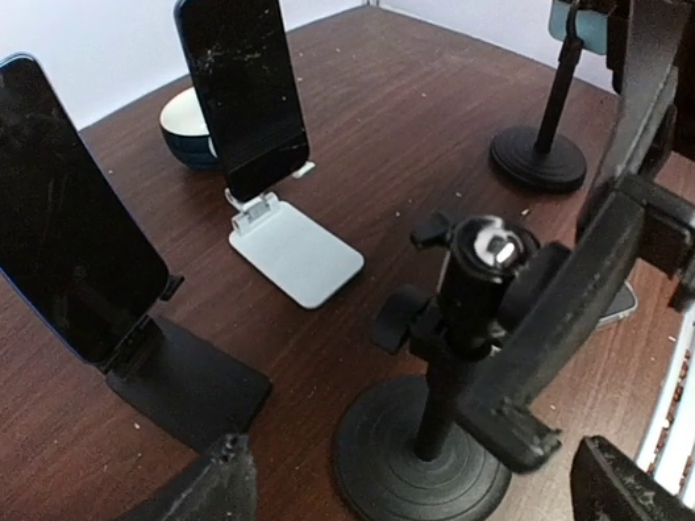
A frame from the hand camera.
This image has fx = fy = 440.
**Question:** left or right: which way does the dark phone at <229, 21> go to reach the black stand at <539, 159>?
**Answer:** right

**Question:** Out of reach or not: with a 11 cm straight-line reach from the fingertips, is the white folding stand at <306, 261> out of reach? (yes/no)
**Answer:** yes

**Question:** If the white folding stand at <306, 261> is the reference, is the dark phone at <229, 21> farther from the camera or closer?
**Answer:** closer

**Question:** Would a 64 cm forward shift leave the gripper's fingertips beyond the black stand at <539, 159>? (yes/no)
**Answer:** yes

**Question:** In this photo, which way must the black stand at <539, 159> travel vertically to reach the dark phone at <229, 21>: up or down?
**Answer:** up

